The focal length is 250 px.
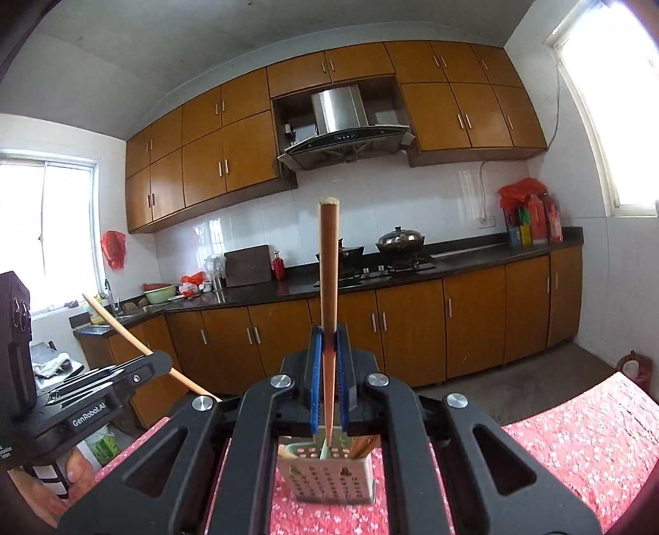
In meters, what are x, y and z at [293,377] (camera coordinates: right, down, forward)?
(-0.012, 0.037, 0.079)

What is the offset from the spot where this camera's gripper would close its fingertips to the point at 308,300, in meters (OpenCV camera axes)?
(-0.119, 0.151, 1.306)

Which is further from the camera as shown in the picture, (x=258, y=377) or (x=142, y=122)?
(x=142, y=122)

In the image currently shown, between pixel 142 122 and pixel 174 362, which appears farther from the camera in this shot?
pixel 142 122

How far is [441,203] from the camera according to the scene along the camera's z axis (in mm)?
1799

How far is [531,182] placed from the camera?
1.484 metres

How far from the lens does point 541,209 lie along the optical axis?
1299mm

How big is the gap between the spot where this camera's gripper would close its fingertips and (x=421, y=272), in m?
1.340

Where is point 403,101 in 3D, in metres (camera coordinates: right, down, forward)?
(0.514, -1.160, 1.443)

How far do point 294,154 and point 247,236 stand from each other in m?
0.859

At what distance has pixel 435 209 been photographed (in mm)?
1811

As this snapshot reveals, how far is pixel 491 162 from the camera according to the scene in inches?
66.17

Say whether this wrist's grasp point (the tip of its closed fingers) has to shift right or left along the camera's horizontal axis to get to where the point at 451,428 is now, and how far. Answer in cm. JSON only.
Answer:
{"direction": "right", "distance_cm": 3.1}

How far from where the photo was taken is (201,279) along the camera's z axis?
6.905 feet

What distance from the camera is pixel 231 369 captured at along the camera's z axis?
1.590m

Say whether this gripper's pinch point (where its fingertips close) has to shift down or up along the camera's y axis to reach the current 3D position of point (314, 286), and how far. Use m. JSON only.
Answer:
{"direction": "down", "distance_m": 0.078}

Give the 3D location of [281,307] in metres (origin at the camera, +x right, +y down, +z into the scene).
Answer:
(-0.282, 0.235, 1.463)

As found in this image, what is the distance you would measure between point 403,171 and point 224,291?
1.701 meters

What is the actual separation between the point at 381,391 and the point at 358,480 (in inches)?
12.48

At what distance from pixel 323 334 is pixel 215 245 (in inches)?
89.86

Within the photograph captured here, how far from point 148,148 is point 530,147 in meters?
3.208

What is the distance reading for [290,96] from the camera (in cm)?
154.7

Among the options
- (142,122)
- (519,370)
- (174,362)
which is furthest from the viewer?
(142,122)

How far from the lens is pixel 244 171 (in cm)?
161.5

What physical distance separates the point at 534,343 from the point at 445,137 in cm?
151.9

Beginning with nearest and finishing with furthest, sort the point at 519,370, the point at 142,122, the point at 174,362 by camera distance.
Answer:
the point at 519,370 < the point at 174,362 < the point at 142,122

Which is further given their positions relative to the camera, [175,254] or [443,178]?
[175,254]
